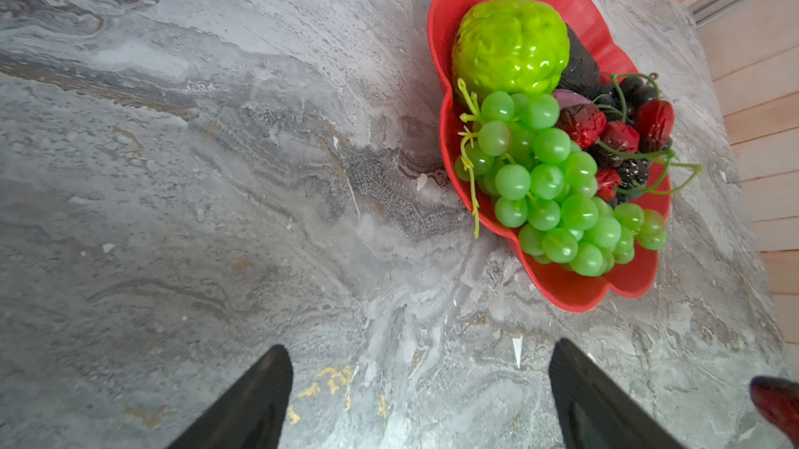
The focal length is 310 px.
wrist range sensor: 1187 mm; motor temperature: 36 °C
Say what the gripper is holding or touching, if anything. The gripper isn't holding anything, as there is nothing between its fingers.
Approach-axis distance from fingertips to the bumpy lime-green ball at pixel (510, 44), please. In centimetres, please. 13.4
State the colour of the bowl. The bowl is red.
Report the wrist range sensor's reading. The wrist range sensor reads 1187 mm.
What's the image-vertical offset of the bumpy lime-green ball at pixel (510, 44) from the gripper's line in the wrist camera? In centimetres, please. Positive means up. 7.5
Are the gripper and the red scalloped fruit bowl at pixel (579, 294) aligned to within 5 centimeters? No.
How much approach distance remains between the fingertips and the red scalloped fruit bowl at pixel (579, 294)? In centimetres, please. 8.1
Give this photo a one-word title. Fruit
